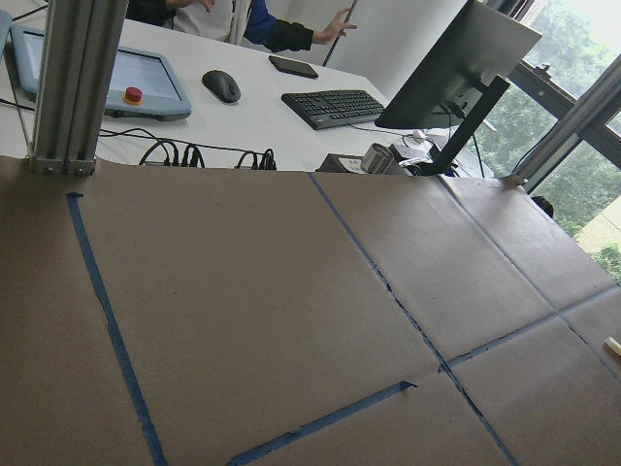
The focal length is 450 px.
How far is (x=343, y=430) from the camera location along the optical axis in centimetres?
47.0

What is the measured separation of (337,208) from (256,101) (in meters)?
0.50

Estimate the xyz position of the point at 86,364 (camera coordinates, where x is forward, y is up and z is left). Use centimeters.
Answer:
(39.8, -11.4, 19.8)

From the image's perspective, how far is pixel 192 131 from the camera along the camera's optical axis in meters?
0.91

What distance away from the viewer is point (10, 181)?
0.49 m

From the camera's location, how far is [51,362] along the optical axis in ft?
1.27

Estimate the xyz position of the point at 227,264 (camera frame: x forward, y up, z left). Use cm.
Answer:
(55.9, -3.6, 10.3)

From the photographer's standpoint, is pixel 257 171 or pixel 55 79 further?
pixel 257 171

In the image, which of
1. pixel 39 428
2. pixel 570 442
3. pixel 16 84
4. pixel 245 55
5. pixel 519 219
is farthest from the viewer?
pixel 245 55

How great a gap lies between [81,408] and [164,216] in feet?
0.84

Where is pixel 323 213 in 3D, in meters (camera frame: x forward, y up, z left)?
(0.737, 0.037, -0.021)

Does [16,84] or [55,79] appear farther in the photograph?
[16,84]

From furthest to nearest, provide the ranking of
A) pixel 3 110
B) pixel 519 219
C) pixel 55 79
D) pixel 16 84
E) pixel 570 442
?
pixel 519 219, pixel 16 84, pixel 3 110, pixel 570 442, pixel 55 79

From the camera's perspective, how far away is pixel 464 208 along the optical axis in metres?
1.01

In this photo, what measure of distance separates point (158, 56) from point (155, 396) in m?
0.82

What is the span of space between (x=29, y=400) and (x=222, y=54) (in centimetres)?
108.3

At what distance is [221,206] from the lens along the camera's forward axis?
0.63 metres

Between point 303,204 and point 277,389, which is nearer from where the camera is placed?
point 277,389

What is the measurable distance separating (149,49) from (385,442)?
993 mm

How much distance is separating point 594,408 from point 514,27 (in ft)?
2.69

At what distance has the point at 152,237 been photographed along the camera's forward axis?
0.53 m

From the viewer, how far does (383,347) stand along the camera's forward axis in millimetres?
584

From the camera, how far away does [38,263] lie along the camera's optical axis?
1.455ft
